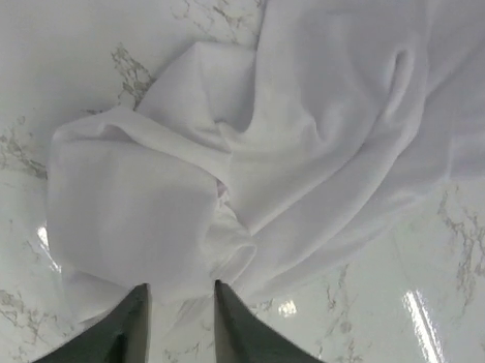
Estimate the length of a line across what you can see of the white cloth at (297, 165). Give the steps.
Physical size ≈ 20.4 cm
Edge pixels: (234, 45), (346, 257)
Size in the image = √((346 - 234)² + (257 - 45)²) = 240 px
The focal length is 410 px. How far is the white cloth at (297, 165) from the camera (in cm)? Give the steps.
Depth = focal length × physical size / size in the image = 410 × 20.4 / 240 = 34.9 cm
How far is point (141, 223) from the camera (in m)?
0.33
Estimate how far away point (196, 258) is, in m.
0.32
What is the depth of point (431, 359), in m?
0.43
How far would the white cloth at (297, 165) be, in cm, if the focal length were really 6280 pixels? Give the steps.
Depth = focal length × physical size / size in the image = 6280 × 20.4 / 240 = 533.8 cm
